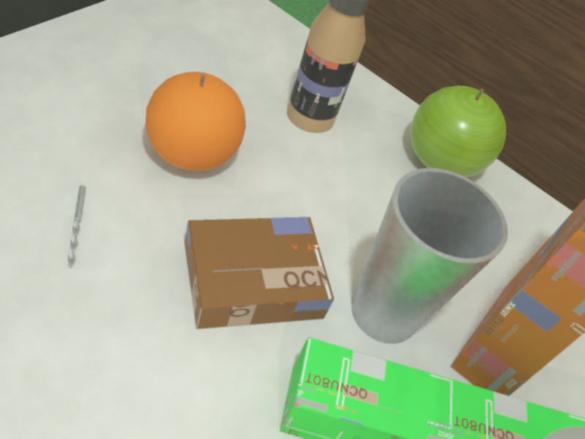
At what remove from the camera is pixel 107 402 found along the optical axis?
357 mm

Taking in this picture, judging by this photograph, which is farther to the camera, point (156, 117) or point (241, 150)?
point (241, 150)

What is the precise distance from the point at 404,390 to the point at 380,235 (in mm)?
90

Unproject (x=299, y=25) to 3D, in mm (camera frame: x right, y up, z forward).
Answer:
(7, 200, 644)

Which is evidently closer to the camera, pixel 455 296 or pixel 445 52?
pixel 455 296

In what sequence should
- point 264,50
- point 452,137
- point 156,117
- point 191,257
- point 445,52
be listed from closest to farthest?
point 191,257, point 156,117, point 452,137, point 264,50, point 445,52

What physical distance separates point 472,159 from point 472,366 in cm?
17.4

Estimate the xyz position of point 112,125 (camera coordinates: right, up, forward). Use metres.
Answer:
(-0.143, 0.074, 0.494)

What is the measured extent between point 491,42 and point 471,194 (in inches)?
21.68

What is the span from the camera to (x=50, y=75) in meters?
0.513

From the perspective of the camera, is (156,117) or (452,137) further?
(452,137)

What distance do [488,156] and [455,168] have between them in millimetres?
27

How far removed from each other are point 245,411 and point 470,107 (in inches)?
11.57

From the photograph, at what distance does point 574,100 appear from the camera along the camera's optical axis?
82.2cm

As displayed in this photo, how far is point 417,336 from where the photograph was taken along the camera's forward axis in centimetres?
43.4

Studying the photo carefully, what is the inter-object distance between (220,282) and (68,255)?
0.338ft

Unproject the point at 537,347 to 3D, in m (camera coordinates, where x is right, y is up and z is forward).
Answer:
(0.144, -0.075, 0.366)

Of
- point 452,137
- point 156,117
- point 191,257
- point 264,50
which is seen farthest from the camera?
point 264,50

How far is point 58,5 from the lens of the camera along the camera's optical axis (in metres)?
0.739

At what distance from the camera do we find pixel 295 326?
0.417 metres

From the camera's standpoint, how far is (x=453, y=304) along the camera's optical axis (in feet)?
1.508

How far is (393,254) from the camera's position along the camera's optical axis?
1.175 ft

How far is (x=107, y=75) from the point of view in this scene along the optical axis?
0.529m
